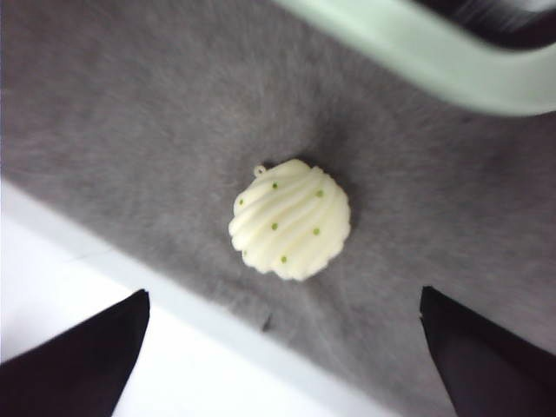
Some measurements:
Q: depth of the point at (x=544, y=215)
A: 7.5 inches.
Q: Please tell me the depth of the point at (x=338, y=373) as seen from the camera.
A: 8.3 inches.
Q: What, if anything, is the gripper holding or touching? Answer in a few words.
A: Nothing
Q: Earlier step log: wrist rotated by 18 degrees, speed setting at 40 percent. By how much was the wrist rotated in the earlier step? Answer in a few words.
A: 18 degrees
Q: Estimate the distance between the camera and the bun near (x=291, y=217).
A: 6.7 inches.
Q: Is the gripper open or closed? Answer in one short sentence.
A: The gripper is open.
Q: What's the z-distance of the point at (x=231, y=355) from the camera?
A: 8.4 inches.
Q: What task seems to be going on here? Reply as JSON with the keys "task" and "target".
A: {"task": "reaching to pick up an item", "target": "small cream bun-shaped object with green dots"}
